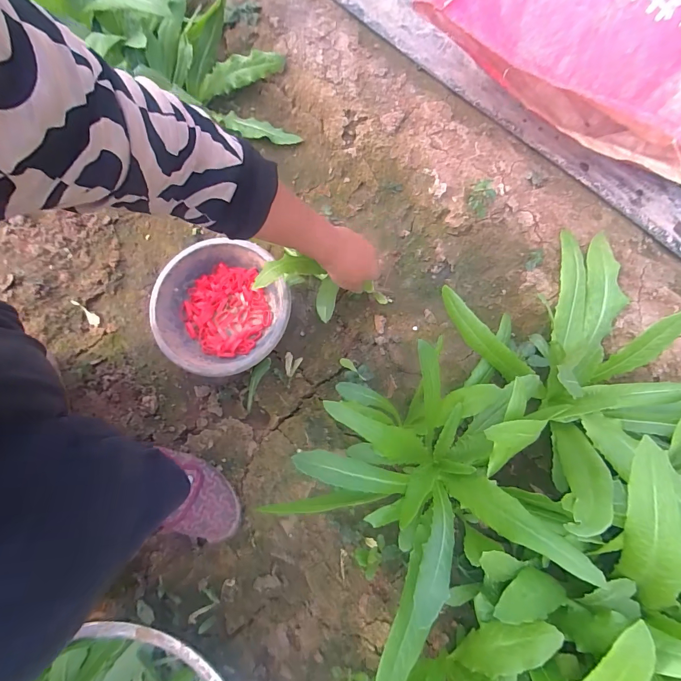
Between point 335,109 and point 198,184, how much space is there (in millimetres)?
496

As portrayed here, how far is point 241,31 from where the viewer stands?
2.520ft

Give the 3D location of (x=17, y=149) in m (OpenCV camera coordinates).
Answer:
(-0.136, -0.080, 0.158)

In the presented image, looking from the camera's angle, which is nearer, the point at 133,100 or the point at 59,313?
the point at 133,100

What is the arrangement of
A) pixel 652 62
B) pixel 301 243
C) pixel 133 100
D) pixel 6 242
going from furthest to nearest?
1. pixel 6 242
2. pixel 652 62
3. pixel 301 243
4. pixel 133 100

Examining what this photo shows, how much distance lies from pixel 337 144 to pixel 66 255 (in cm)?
52.3

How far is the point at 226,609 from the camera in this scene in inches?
20.32

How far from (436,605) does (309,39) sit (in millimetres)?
921

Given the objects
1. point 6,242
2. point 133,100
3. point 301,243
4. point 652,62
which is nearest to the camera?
point 133,100

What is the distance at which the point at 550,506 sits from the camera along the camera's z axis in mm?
445

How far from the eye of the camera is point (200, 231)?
0.680 m

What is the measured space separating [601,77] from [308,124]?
18.77 inches

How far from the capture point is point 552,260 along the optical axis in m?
0.583

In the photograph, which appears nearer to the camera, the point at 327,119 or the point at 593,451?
the point at 593,451

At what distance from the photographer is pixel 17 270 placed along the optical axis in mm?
642

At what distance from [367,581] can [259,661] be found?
174 millimetres

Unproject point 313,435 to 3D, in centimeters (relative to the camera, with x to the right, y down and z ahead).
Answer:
(-4.1, 14.2, 56.7)

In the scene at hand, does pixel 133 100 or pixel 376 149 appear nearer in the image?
pixel 133 100

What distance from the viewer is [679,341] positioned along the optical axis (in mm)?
535

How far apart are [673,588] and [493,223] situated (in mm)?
502

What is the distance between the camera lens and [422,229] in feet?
2.126

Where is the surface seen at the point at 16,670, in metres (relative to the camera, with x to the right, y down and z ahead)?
(-0.153, 0.156, 0.178)

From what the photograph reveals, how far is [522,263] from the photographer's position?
23.70 inches
